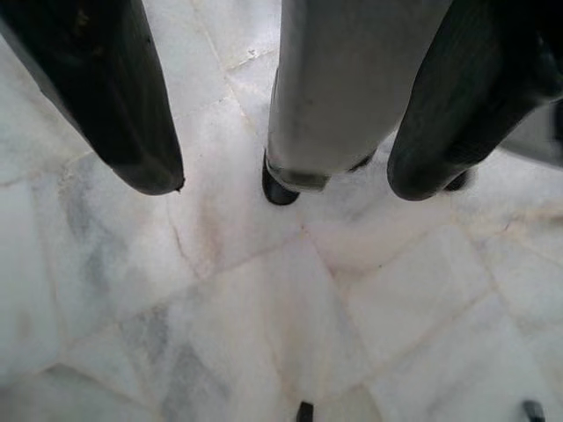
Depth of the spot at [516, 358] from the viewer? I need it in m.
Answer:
Its depth is about 0.605 m.
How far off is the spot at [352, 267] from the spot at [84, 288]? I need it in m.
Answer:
The distance is about 0.442 m.
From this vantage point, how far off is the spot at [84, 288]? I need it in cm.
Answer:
That's 56.8 cm.
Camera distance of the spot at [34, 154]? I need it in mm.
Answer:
The camera is 582 mm from the spot at [34, 154].
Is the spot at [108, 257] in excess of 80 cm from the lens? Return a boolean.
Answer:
false
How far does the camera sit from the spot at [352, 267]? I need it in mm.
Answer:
Somewhere near 596 mm.
